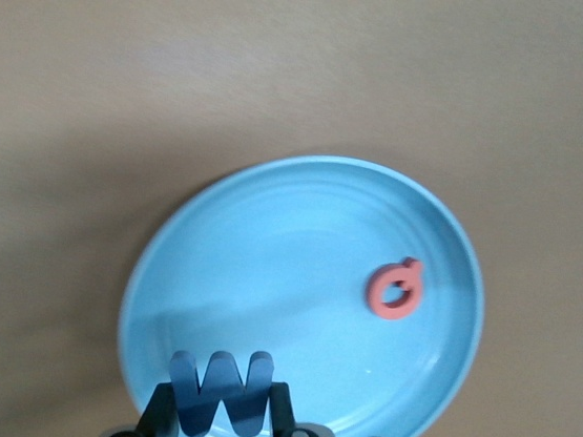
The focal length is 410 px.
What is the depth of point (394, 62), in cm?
20.4
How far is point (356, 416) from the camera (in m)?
0.26
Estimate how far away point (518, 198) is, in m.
0.23
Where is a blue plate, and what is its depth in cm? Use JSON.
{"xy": [264, 263], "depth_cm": 22.4}
